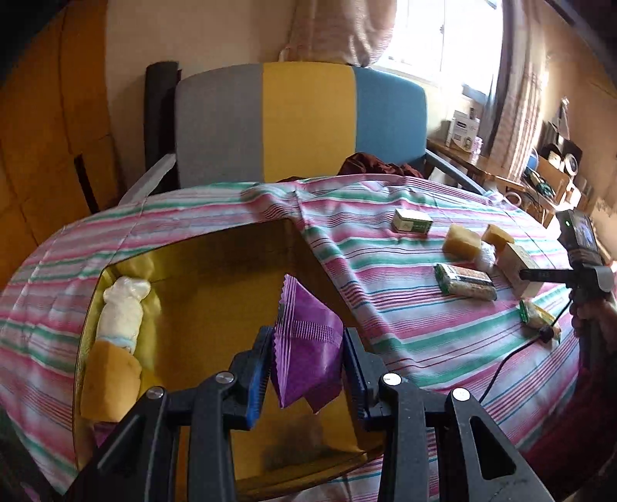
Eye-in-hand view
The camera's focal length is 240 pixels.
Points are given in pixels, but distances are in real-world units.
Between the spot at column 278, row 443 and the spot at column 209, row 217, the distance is 365 mm.
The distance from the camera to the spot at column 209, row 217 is 391 mm.
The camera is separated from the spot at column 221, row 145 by 799 mm.
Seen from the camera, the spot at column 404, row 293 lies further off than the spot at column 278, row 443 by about 122 mm.
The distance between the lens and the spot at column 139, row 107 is 765 mm.
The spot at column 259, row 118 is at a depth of 766 mm.
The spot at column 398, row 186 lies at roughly 464 mm from the camera.
